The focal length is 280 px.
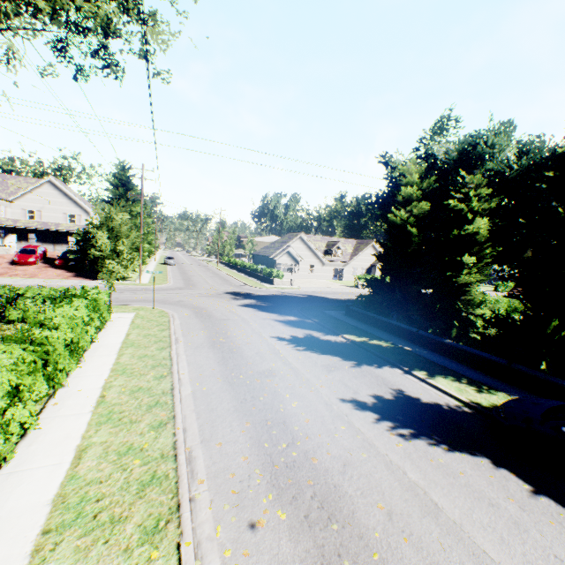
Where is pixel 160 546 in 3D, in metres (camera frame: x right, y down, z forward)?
(-1.79, 3.87, 4.14)

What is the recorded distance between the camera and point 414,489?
223 inches

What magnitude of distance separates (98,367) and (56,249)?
45.7 meters

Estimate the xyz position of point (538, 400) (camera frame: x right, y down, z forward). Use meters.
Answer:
(6.98, 3.21, 7.69)

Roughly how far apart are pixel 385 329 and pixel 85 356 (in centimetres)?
1543

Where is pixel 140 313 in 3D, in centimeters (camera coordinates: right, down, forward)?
(-850, 188, 1694)

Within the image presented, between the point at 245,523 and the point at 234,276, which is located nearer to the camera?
the point at 245,523

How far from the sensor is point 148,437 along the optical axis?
641cm

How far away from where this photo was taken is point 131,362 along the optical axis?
10.2m

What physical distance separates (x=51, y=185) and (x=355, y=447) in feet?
179

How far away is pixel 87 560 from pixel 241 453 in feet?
9.80

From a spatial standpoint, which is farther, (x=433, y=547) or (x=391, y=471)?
(x=391, y=471)

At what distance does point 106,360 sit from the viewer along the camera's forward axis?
10203 millimetres

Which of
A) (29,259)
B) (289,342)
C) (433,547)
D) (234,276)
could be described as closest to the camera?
(433,547)

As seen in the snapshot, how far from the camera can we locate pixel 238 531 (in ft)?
15.0

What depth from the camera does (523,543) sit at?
4.74 m

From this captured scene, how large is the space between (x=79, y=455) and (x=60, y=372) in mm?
3826

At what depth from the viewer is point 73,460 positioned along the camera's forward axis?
5586mm

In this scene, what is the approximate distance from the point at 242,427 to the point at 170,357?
4990 mm

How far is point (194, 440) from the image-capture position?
659 centimetres

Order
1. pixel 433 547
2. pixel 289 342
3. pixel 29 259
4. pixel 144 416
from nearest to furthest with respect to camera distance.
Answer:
pixel 433 547, pixel 144 416, pixel 289 342, pixel 29 259

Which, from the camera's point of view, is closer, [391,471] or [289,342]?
[391,471]

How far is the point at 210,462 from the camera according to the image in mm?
5980
